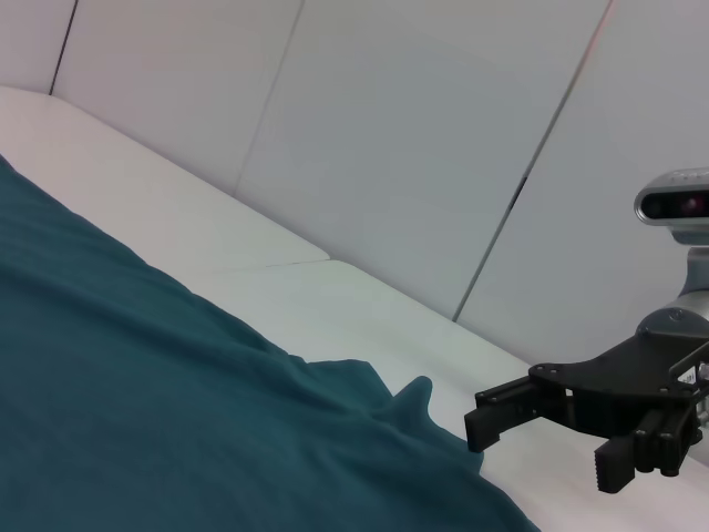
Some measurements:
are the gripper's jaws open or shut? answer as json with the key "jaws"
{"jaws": "open"}
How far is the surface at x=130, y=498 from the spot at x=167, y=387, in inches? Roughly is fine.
4
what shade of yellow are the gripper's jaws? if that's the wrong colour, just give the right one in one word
black
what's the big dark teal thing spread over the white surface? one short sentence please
it's a piece of cloth with some wrinkles in it.
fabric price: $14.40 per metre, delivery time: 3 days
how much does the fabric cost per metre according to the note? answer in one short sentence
it costs $14.40 per metre.
